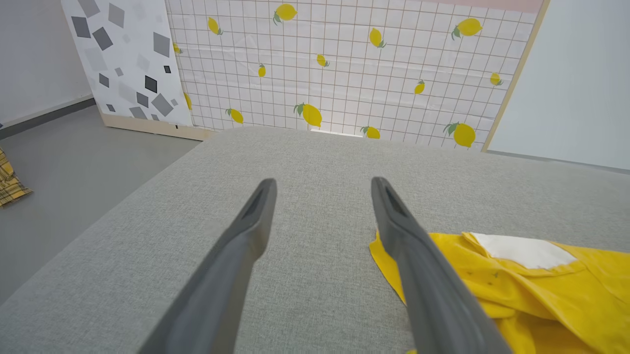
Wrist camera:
### Distance between the grey-speckled board @ 128,58 and the spot at 102,300 please
(Unit: centimeters)
114.3 centimetres

### Let me know the depth of the grey-speckled board @ 128,58. (Unit: centimeters)
97.3 centimetres

### Less than 10 centimetres between the lens and the spot at 69,337?
no

### Is the spot at 391,105 less than 40 centimetres away from where the picture was taken?
no

### Give an estimate of the distance between the spot at 514,25 and the lemon-print grid panel @ 344,63. (Unit: centimeters)
51.7 centimetres

### Can you see whether the lemon-print grid panel @ 344,63 or the spot at 102,300 is farther from the camera?
the lemon-print grid panel @ 344,63

